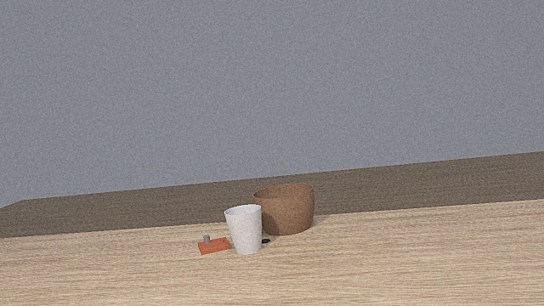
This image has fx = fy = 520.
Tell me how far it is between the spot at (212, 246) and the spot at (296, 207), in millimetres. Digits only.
209
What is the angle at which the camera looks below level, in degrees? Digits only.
8
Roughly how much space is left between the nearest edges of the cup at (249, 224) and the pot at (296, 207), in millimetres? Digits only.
38
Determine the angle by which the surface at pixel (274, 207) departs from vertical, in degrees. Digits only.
3
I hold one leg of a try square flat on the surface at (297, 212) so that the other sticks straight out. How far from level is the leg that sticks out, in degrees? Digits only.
7
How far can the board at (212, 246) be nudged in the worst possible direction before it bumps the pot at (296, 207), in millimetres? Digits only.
89
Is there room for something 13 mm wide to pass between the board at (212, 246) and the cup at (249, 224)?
yes
